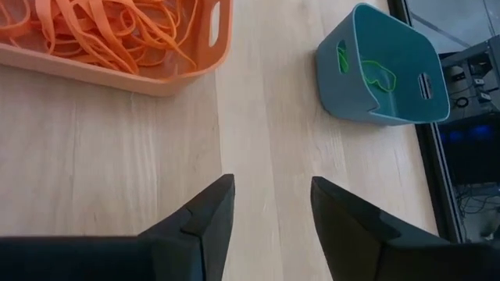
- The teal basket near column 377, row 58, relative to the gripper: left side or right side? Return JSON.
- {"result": "right"}
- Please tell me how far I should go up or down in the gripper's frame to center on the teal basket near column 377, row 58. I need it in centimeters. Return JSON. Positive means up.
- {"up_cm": 4.2}
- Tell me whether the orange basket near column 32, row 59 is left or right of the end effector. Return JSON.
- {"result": "left"}
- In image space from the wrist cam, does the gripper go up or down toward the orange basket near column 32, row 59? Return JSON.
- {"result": "up"}
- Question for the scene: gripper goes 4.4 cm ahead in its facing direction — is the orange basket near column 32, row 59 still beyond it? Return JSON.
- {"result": false}
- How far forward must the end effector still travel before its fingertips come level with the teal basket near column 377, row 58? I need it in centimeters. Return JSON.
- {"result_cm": 24.1}
